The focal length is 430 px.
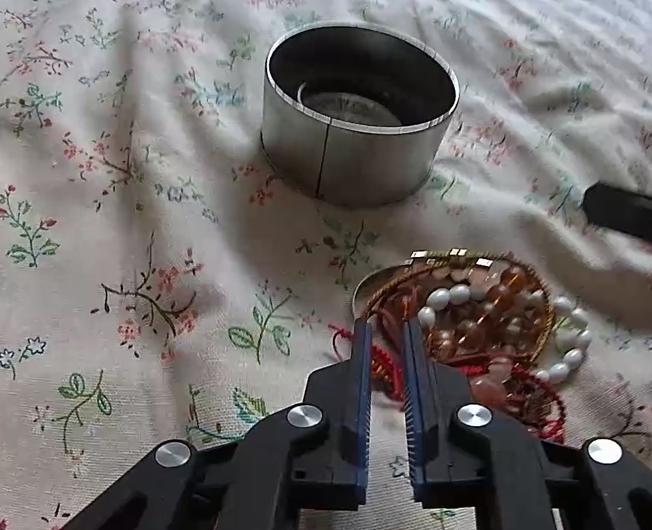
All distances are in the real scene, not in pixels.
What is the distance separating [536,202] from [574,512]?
7.42 inches

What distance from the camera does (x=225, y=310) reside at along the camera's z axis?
0.489 ft

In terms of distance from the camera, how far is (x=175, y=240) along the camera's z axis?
0.545 ft

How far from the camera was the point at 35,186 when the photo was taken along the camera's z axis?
7.43 inches

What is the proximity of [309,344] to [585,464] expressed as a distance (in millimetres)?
114

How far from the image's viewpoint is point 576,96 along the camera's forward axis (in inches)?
9.86

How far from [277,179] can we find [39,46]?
0.217 metres

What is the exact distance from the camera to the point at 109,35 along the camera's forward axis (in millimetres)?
283

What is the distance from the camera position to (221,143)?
0.215m

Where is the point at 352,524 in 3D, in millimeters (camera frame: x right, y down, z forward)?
(5, 74, 106)

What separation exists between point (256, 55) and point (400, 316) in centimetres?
20.0

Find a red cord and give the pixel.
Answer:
(387, 371)

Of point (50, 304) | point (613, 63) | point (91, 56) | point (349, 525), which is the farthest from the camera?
point (613, 63)

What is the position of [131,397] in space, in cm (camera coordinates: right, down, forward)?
(-7.2, 4.9, 14.0)

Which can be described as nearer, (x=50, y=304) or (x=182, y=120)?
(x=50, y=304)

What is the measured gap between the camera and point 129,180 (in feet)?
0.671

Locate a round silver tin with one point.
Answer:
(359, 114)

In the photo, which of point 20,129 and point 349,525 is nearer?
point 349,525

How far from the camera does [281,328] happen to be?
0.530 feet
